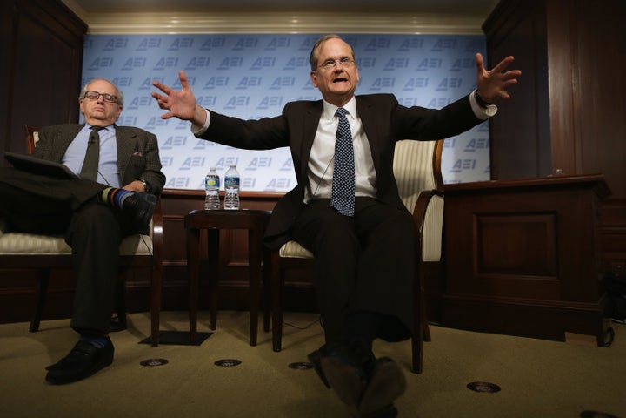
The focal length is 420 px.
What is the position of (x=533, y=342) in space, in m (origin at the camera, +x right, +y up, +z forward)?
(1.03, -0.62, 1.98)

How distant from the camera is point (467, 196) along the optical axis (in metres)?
2.35

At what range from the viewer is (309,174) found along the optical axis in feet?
5.63

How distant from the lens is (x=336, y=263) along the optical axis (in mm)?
1237

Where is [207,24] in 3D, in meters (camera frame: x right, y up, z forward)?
(-0.99, 1.72, 3.95)

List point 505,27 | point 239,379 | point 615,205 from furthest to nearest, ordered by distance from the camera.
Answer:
point 505,27 → point 615,205 → point 239,379

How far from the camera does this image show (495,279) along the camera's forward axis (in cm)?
222

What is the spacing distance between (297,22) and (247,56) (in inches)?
22.1

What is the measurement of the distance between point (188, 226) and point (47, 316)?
122 centimetres

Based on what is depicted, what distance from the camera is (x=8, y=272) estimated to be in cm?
236

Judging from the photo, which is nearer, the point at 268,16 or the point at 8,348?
the point at 8,348

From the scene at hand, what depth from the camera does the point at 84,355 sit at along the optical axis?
1366 millimetres

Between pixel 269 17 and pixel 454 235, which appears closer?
pixel 454 235

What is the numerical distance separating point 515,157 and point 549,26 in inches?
38.6

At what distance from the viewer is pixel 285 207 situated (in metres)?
1.67

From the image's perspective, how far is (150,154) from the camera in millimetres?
2156

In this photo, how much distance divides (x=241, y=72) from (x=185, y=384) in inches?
126

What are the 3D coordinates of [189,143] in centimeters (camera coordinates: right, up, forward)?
(-113, 60, 385)

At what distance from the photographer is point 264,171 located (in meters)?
3.79

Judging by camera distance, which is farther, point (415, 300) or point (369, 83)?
point (369, 83)

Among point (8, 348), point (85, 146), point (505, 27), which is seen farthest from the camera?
point (505, 27)

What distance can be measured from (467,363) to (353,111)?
3.53ft

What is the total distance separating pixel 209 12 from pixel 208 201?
6.99 feet
